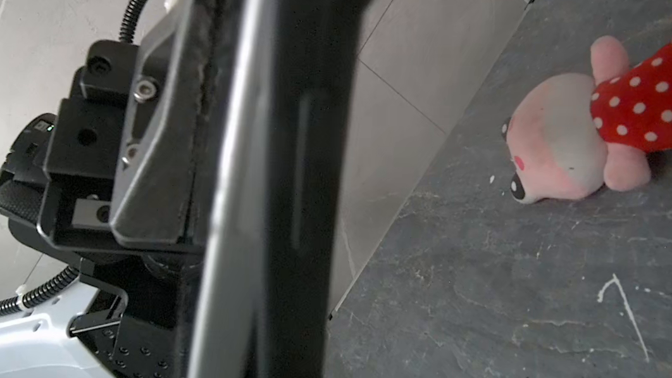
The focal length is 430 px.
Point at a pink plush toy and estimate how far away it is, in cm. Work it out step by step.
Location: (581, 132)
Endpoints: (598, 39), (648, 181)
Span in pixels = sqrt((648 - 598)^2 + (181 - 39)^2) = 151 px
Actual span ≈ 12.5 cm
Distance from the camera = focal length * actual span / span in pixels = 430 * 12.5 / 151 = 35.6 cm
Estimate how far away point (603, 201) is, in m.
0.393
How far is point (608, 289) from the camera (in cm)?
34.8
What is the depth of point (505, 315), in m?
0.417
